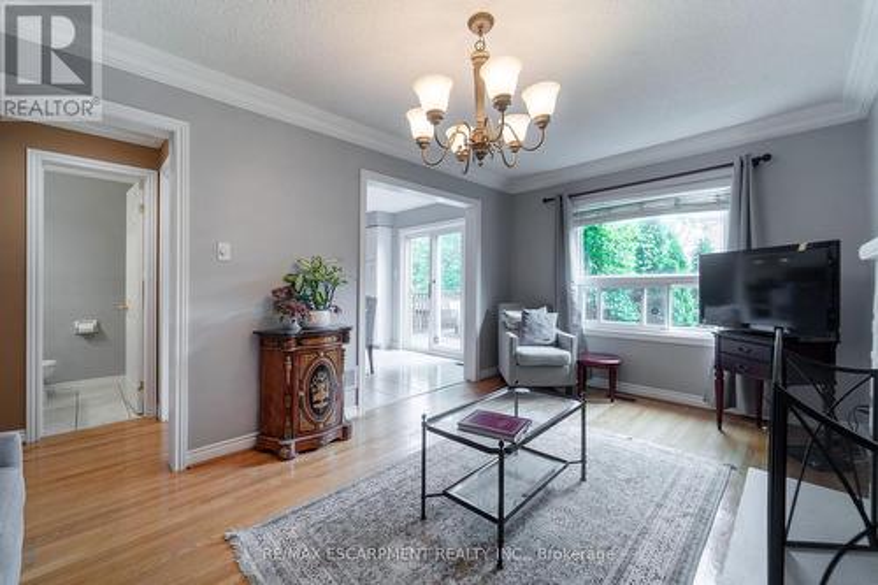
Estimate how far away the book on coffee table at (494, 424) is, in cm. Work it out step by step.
Edges: (461, 418), (526, 432)
Physical size ~ 32.5 cm
Size in pixels = sqrt((526 - 461)**2 + (432 - 418)**2) = 66 px
Focal length ~ 380 px
Depth = focal length * physical size / size in pixels = 380 * 32.5 / 66 = 187.1 cm
